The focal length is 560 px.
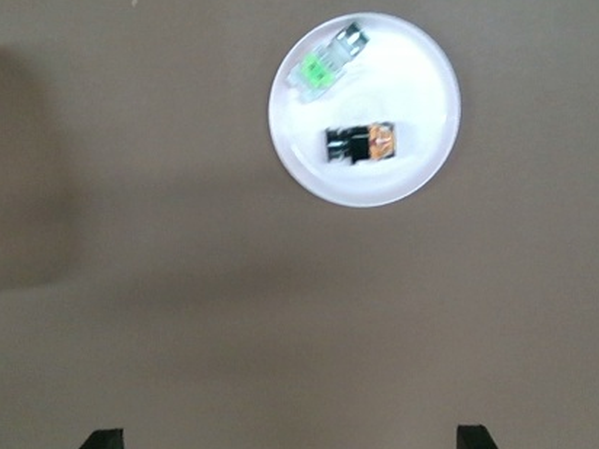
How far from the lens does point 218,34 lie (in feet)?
1.847

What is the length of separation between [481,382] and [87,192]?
0.480m

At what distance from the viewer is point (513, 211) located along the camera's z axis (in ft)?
1.877

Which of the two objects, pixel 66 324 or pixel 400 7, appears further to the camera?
pixel 66 324

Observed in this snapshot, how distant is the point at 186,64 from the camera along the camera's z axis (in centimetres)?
57.3

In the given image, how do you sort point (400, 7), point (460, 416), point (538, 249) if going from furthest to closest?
point (460, 416)
point (538, 249)
point (400, 7)

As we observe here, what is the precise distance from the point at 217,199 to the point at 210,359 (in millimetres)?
186

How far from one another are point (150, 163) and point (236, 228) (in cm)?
11.3

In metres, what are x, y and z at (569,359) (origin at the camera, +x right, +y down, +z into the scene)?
(0.298, 0.149, 0.602)

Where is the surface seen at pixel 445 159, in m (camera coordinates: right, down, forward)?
(0.149, -0.067, 0.567)

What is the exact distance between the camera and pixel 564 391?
2.005ft

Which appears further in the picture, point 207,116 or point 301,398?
point 301,398

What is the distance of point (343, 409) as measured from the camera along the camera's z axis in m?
0.642

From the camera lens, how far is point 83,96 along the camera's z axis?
1.938 ft

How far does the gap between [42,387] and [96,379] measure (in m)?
0.068

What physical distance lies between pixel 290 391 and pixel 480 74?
15.75 inches

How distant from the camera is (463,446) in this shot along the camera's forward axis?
5.47 inches

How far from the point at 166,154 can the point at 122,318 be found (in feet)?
0.641

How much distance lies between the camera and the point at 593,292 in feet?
1.912

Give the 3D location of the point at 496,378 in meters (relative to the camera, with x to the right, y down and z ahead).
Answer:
(0.221, 0.173, 0.616)

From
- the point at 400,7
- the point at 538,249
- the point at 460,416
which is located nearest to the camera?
the point at 400,7

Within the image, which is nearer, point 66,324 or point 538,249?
point 538,249

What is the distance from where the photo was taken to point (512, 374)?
612 millimetres
